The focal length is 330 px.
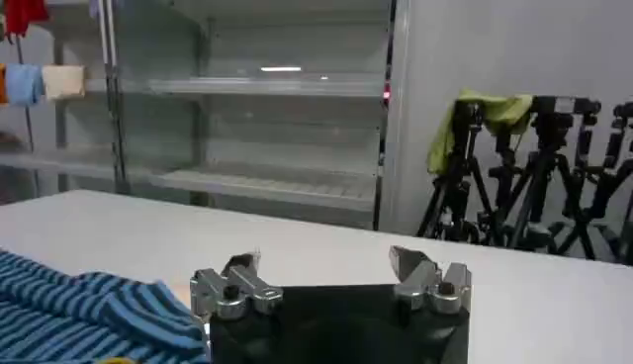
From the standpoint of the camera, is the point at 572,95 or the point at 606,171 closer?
the point at 606,171

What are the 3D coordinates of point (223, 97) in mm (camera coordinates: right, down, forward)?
(-461, -430, 1550)

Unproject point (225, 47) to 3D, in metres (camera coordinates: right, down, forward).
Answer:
(-0.444, -0.652, 1.519)

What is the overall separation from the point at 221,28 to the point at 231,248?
52.05 inches

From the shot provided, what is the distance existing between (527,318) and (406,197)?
3.811 ft

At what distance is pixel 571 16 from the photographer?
1282 millimetres

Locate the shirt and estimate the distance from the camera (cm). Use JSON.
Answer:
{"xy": [90, 311], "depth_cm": 32.0}

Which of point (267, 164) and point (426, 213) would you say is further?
point (267, 164)

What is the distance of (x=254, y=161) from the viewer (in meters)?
1.562

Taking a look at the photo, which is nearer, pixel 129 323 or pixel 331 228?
pixel 129 323

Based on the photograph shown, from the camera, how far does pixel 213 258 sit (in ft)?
1.616

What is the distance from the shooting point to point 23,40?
71.34 inches

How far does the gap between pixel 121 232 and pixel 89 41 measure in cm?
168.3

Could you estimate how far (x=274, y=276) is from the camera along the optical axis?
448 mm

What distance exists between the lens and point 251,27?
1.466 m

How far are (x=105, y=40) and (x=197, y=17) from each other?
45.3cm

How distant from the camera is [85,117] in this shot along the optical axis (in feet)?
5.938

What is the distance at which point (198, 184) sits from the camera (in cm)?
124.8
